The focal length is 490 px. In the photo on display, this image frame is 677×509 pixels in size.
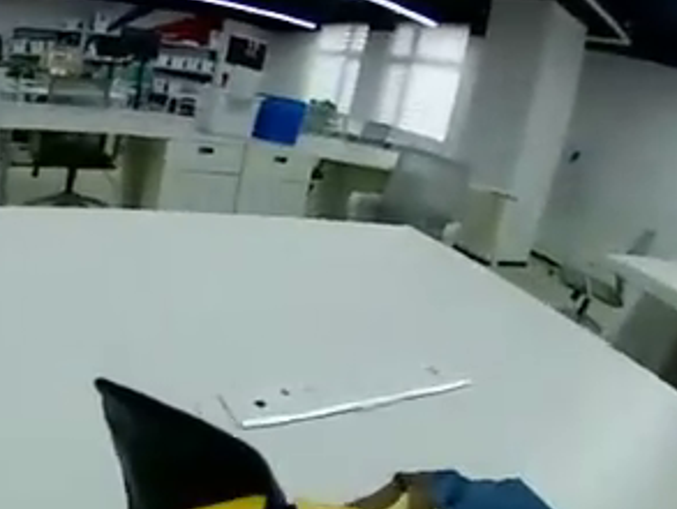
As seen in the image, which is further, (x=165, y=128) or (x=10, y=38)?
(x=10, y=38)

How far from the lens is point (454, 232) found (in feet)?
8.452

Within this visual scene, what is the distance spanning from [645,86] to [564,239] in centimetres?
193.5

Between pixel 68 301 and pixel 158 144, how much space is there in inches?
74.86

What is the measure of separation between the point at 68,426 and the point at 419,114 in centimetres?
575.6

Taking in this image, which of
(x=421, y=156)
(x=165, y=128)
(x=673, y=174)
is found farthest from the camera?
(x=673, y=174)

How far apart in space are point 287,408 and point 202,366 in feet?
0.311

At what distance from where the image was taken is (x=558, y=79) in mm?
4044

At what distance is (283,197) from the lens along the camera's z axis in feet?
8.312

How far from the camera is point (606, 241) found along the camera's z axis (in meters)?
4.530

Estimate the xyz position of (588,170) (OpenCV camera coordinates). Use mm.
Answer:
(2691, -937, 4708)

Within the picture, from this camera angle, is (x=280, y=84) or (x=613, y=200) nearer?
(x=613, y=200)

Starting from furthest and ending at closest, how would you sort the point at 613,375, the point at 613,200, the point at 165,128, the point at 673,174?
the point at 613,200 → the point at 673,174 → the point at 165,128 → the point at 613,375

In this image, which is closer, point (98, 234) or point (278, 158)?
point (98, 234)

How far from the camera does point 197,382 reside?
42.2cm

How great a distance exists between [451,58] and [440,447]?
18.787ft

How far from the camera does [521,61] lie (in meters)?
4.020

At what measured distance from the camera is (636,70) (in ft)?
13.996

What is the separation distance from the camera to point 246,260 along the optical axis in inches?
29.74

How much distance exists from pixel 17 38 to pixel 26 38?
147 mm

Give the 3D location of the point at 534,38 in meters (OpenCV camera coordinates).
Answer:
(1.828, -1.971, 3.892)

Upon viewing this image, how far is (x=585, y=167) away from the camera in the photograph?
4734 mm

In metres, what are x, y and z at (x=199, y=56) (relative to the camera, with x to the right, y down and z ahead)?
(-1.661, -2.513, 5.607)
